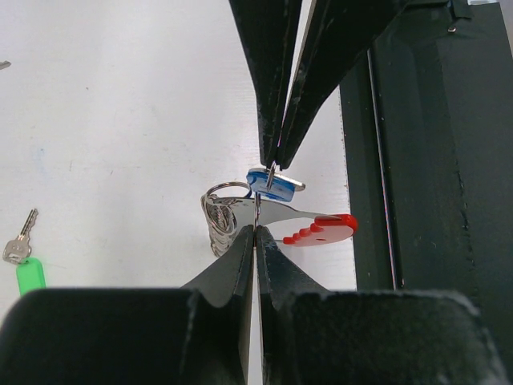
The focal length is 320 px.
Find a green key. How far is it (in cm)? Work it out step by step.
Position in the image: (29, 270)
Edge pixels: (17, 277), (43, 272)
Size in the image = √((43 - 17)² + (277 - 272)²) = 26 px
True size ≈ 2.3 cm
Distance = focal length × true size / size in the image = 320 × 2.3 / 26 = 28.3 cm
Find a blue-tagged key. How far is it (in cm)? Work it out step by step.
Position in the image: (282, 188)
Edge pixels: (247, 176), (293, 193)
Size in the image = √((293 - 247)² + (193 - 176)²) = 49 px
True size ≈ 2.2 cm
Distance = focal length × true size / size in the image = 320 × 2.2 / 49 = 14.4 cm
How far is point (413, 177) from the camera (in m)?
0.284
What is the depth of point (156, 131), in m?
0.310
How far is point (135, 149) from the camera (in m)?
0.307
